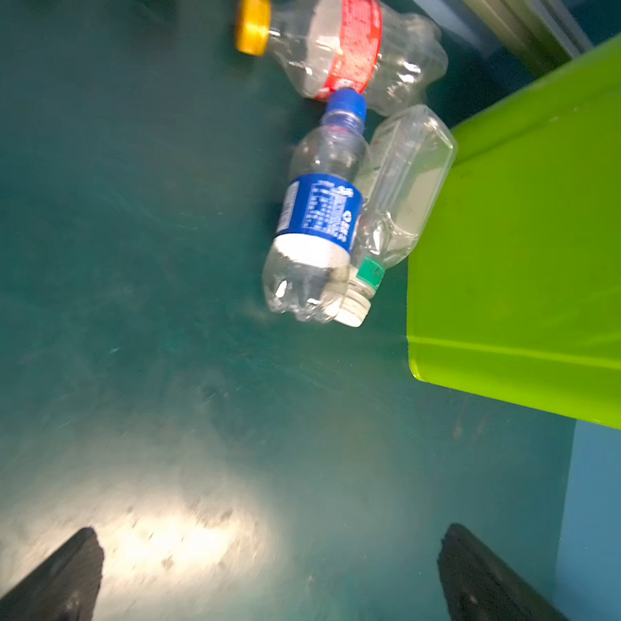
the blue cap at pixel column 346, row 105 left-right relation to gripper = Right.
the yellow cap at pixel column 254, row 27 in-plane end effector correction = Left: 1 cm and up: 15 cm.
gripper-frame up/down to the blue cap at pixel column 346, row 105 = Up: 11 cm.
the blue cap at pixel column 346, row 105 offset from the fingertips along pointing direction = 23 cm.
